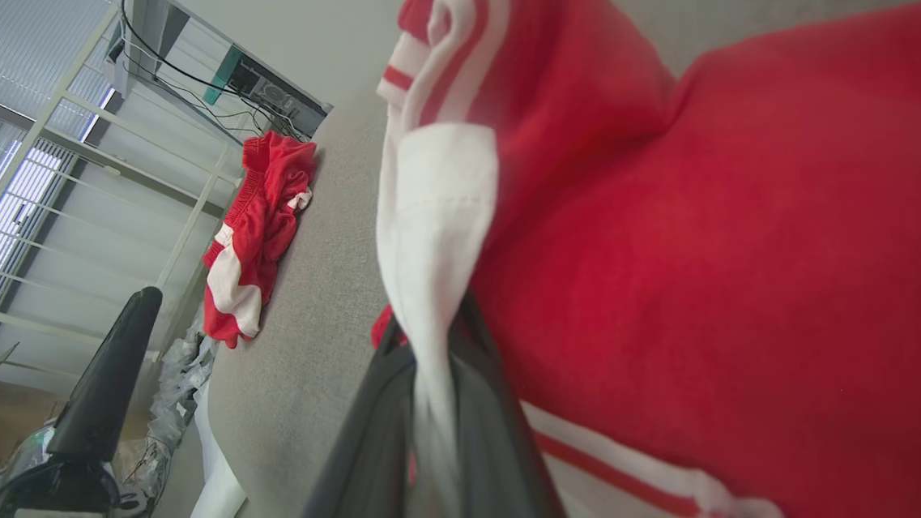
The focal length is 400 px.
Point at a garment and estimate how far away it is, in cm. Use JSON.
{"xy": [257, 229], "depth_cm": 37.3}
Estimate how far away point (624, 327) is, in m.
0.11
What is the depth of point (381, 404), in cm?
6.7
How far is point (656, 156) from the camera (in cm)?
12.1
